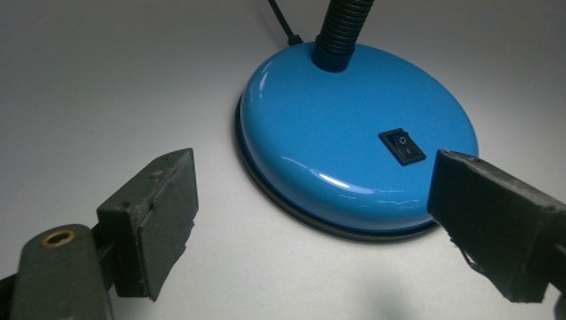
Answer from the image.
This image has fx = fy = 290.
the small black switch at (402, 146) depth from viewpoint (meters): 0.15
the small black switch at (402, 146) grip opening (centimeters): 2
